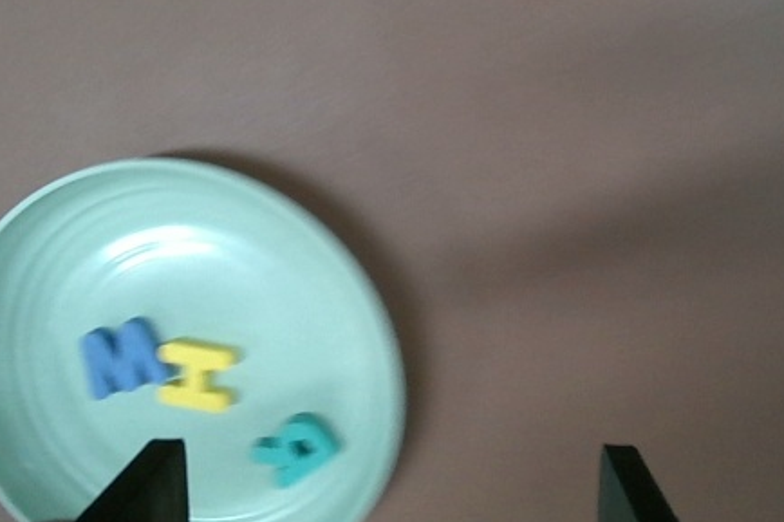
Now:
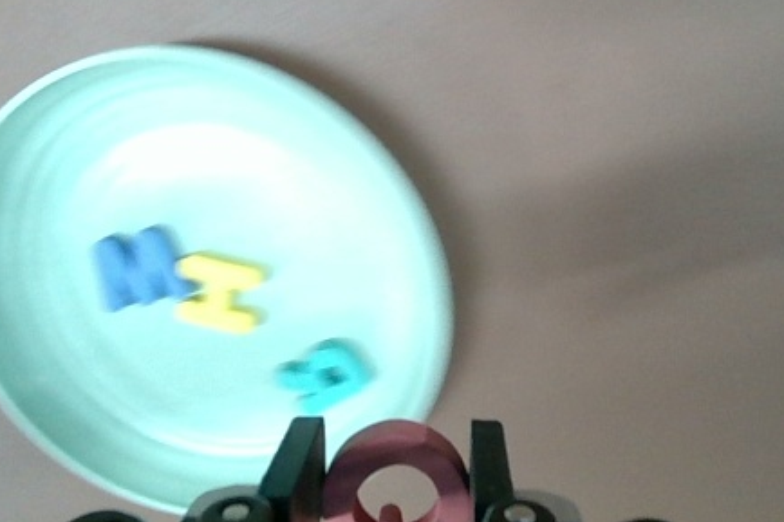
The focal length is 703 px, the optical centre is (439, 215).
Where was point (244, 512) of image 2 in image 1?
on the gripper
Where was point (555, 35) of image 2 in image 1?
[480, 129]
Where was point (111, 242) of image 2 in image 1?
[98, 334]
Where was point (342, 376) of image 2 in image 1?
[311, 448]
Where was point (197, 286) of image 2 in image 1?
[177, 370]
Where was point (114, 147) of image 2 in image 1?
[100, 248]
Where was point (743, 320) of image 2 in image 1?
[674, 373]
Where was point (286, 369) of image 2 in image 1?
[260, 444]
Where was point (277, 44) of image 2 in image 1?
[241, 151]
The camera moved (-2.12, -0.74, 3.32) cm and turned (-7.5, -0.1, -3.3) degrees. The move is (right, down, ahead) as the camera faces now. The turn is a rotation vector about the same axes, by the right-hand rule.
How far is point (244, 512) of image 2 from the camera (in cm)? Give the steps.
In image 1: it moves with the camera, so can't triangulate
Depth by eye ≈ 11.6 cm
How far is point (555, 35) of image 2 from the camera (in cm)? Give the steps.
In image 1: (480, 129)
Lens distortion: small
With the camera's turn undone = (480, 129) rotated by (7.5, 0.1, 3.3) degrees = (490, 36)
Parallax in x = 490 − 555 = -65 px
Pixels from centre = 490 − 439 = 51 px
Depth = (focal length × move right − pixels from centre × move ahead) ÷ parallax = (703 × (-2.12) − 51 × 3.32) ÷ (-65) = (-1490.36 − 169.32) ÷ (-65) = -1659.68 ÷ (-65) = 25.5 cm
